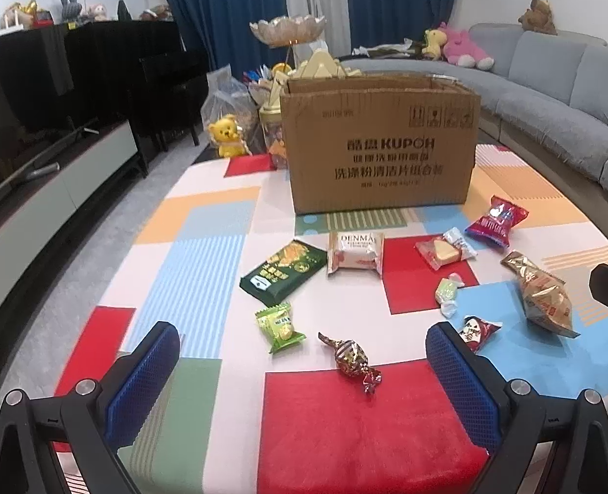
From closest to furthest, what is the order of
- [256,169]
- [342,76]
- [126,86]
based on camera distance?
1. [342,76]
2. [256,169]
3. [126,86]

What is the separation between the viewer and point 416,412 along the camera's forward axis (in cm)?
17.4

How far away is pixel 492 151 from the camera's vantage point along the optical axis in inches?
19.71

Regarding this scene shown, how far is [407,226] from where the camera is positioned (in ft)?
1.11

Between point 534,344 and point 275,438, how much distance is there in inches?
8.74

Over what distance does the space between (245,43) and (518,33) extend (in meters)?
2.29

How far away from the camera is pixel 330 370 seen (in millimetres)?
212

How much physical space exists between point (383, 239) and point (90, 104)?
197.3cm

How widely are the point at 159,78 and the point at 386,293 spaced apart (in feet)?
6.35

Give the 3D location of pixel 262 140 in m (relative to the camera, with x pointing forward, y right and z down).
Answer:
(0.638, -0.093, -0.238)

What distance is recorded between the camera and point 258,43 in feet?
7.15

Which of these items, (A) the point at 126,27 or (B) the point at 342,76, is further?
(A) the point at 126,27

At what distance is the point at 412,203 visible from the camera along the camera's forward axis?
36.1cm

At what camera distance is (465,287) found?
25.4cm

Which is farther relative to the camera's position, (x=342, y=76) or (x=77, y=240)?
(x=77, y=240)

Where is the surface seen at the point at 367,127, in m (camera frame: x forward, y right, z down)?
(0.297, 0.068, -0.127)

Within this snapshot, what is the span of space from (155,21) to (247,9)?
2.633ft

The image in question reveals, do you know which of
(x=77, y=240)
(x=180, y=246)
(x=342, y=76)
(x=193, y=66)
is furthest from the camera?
(x=193, y=66)

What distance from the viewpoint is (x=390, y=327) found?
23.4 centimetres

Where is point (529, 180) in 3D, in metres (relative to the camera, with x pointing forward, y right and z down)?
(0.407, 0.396, -0.114)

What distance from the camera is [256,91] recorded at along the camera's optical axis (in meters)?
0.58

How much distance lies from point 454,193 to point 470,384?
13.12 inches
